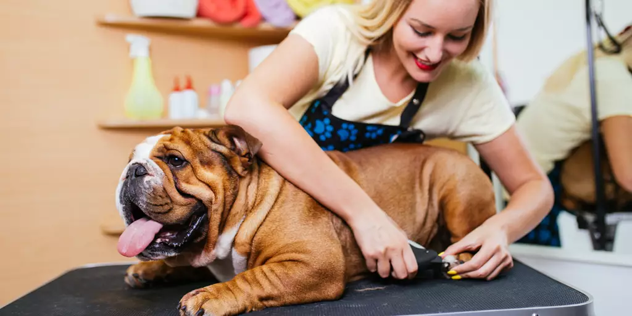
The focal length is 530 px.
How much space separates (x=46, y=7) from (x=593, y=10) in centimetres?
262

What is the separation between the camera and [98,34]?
2.84m

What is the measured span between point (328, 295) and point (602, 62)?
1648 mm

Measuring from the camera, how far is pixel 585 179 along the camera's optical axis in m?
2.18

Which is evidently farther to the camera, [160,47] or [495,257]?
[160,47]

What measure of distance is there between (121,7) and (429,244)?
2.19 m

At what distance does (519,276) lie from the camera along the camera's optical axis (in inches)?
54.6

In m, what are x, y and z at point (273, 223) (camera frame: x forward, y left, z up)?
(1.23, 0.10, -0.15)

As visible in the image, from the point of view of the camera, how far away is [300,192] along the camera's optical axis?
51.5 inches

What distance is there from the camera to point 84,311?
45.6 inches

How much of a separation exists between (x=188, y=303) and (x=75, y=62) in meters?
2.22

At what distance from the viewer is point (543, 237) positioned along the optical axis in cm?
235

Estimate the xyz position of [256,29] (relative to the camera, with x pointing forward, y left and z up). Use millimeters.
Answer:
(2955, 335, 724)

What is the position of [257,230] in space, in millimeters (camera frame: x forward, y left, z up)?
(1233, 138, -170)

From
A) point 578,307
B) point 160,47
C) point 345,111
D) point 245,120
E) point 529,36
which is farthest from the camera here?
point 160,47

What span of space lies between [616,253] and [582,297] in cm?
111

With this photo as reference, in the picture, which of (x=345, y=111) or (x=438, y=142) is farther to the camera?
(x=438, y=142)

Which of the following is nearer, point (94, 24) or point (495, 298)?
point (495, 298)

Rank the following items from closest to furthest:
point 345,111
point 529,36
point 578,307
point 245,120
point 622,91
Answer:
point 578,307
point 245,120
point 345,111
point 622,91
point 529,36

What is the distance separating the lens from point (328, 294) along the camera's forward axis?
1178 millimetres

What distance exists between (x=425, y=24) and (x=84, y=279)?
48.4 inches

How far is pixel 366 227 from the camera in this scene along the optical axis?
1.28 metres

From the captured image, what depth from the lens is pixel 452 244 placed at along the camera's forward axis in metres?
1.51
